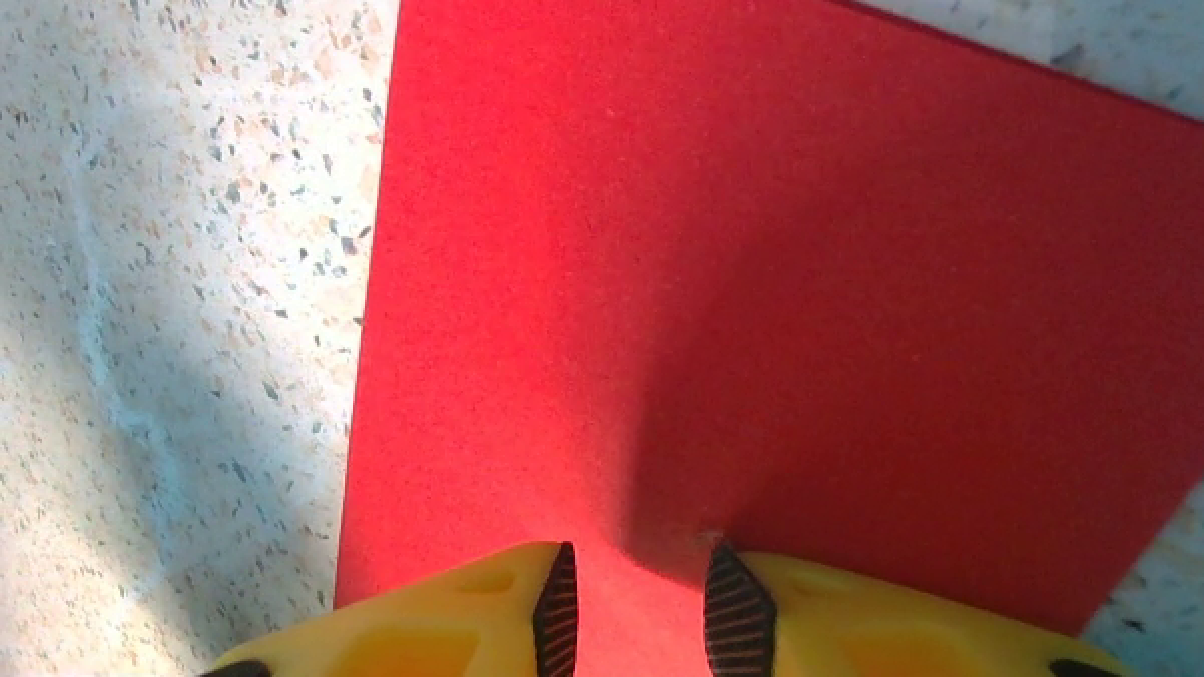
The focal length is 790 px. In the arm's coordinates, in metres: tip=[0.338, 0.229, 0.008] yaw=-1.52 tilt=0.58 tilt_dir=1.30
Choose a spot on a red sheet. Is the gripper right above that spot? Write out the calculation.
Red sheet: at (776, 265)
Spot straight below the gripper: (670, 564)
Error right in the image ~ 0.013 m
Error up in the image ~ 0.040 m
Image right, in the arm's axes = (cos(yaw), sin(yaw)) = (cos(-1.52), sin(-1.52)) = (0.051, -0.999)
Image up, in the arm's axes = (-sin(yaw), cos(yaw)) = (0.999, 0.051)
Move = error right * image right + error up * image up = 0.013 * (0.051, -0.999) + 0.040 * (0.999, 0.051) = (0.041, -0.011) m
New position = tip + move = (0.338, 0.229) + (0.041, -0.011) = (0.379, 0.218) m
Distance to move = sqrt(0.041**2 + (-0.011)**2) = 0.042 m
Lined up (within 0.02 m)? 0.042 >= 0.02, so no
